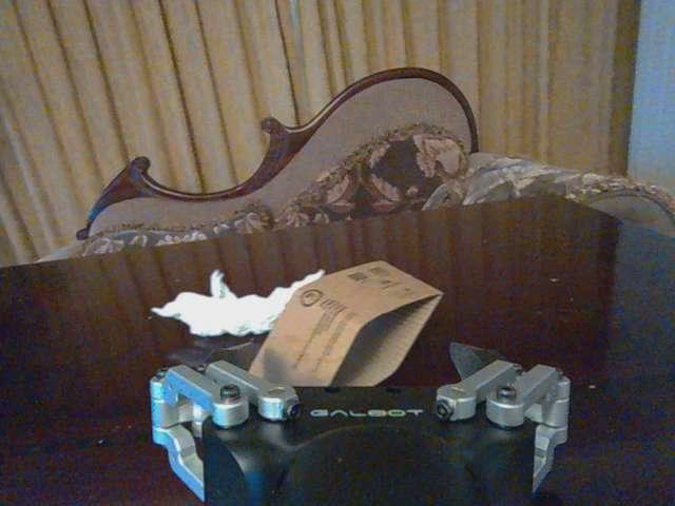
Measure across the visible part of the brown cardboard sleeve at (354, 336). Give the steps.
Actual size ≈ 7.0 cm
Edges: (292, 298), (399, 365)
Size in pixels = sqrt((399 - 292)^2 + (365 - 298)^2) = 126 px
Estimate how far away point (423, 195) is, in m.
1.40
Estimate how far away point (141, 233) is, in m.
1.51
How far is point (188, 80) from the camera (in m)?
2.05
